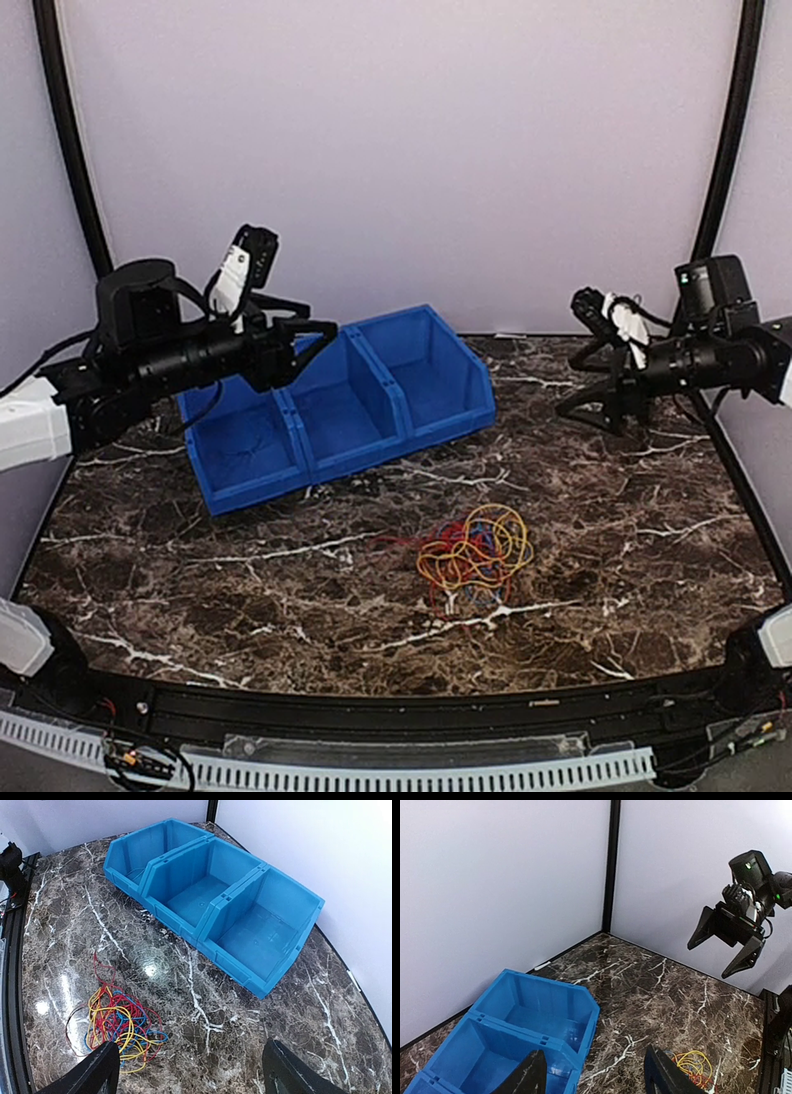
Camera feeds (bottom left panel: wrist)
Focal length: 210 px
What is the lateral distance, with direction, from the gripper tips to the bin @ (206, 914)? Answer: Something like 26 mm to the right.
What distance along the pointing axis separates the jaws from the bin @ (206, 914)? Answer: The bin @ (206, 914) is 271 mm ahead.
